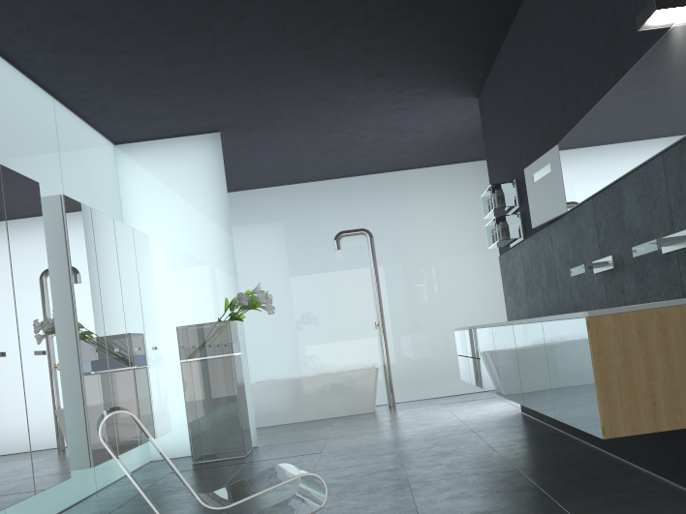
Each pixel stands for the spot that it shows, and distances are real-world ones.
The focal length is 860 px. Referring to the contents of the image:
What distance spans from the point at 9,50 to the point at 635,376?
5.74 metres

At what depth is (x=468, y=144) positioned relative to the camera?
42.3 ft

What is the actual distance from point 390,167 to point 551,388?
9.61 metres

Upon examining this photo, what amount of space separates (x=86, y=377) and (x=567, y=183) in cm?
411

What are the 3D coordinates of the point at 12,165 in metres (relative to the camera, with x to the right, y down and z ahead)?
(-2.69, -0.75, 7.16)

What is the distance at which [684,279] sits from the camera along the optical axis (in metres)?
4.40

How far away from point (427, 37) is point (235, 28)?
1.84 m

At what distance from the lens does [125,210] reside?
10.3 m

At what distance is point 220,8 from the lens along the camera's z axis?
22.3 feet

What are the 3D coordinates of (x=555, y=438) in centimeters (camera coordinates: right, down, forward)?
(189, 161, 752)

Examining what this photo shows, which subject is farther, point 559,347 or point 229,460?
point 229,460

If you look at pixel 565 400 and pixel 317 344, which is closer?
pixel 565 400

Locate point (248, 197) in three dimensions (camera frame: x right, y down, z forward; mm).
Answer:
(-1543, -964, 14204)

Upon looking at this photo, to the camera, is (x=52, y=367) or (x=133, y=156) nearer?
(x=52, y=367)

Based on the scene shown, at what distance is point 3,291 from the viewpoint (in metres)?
5.64

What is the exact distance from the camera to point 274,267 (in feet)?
46.2

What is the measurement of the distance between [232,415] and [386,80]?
3956 millimetres

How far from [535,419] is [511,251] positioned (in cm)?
183

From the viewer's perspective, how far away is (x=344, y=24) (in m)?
7.45

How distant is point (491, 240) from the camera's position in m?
9.20

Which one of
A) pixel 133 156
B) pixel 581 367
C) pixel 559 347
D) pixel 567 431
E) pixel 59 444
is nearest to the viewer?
pixel 581 367

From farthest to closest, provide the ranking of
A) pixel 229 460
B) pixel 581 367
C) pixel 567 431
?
pixel 229 460, pixel 567 431, pixel 581 367

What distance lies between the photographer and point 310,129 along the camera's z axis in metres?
10.8
